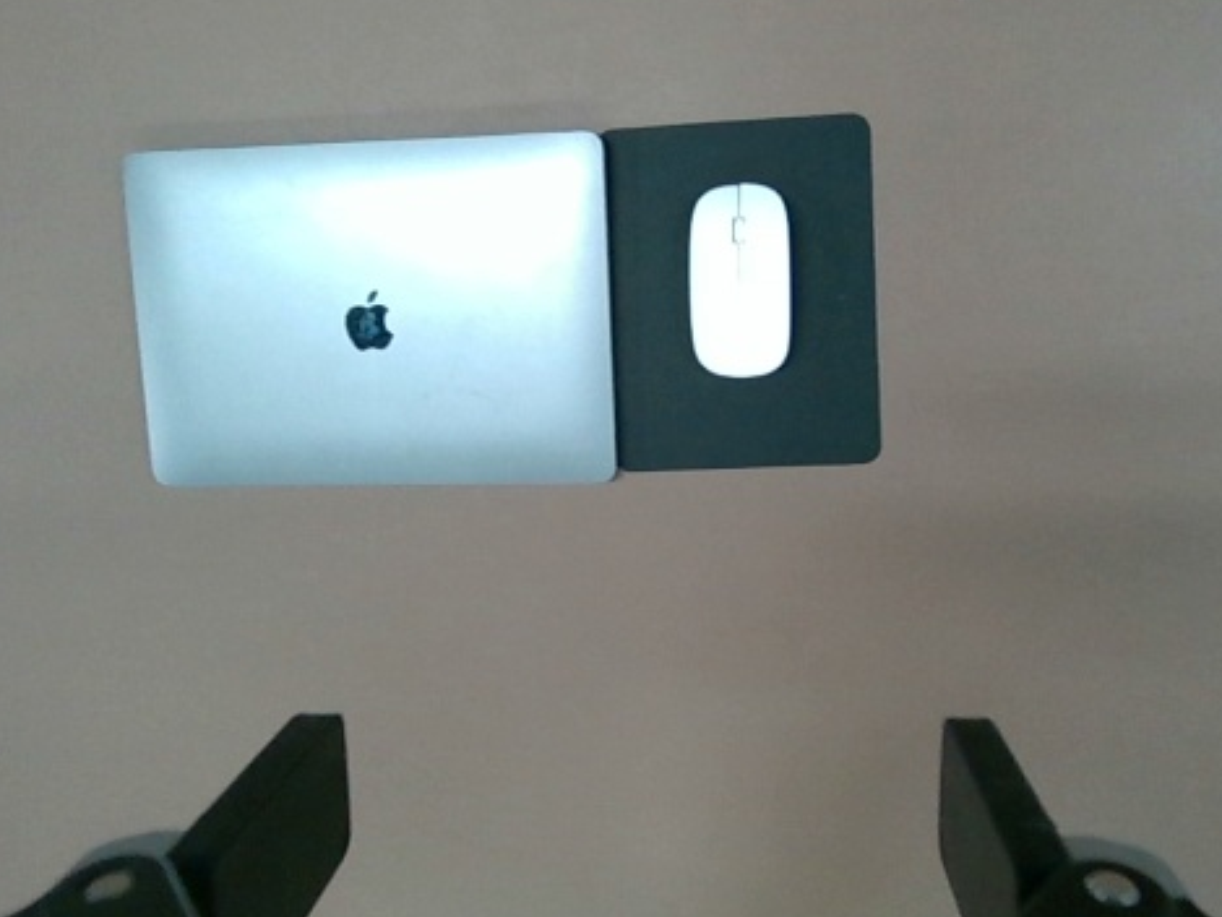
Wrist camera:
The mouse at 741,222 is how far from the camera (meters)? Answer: The depth is 0.591 m.
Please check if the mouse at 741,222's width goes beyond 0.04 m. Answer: Yes
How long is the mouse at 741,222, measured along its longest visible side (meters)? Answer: It's 0.114 m long.
